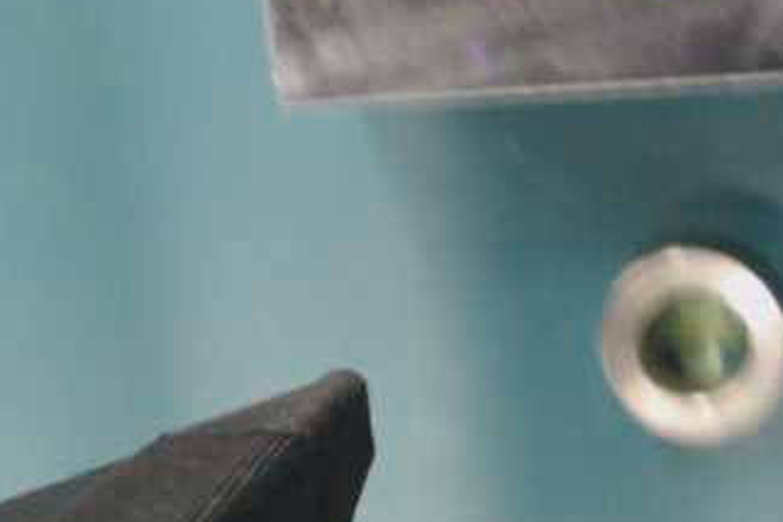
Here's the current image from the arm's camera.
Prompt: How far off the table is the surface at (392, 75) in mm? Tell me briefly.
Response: Relative to the table, the height of the surface at (392, 75) is 25 mm.

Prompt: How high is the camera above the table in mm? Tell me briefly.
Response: The lens's height over the table is 206 mm.

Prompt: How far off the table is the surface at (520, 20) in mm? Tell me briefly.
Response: Measured up from the table, the surface at (520, 20) is at 25 mm.

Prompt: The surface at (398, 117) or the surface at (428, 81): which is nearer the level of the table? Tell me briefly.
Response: Of the surface at (398, 117) and the surface at (428, 81), the surface at (398, 117) is lower.

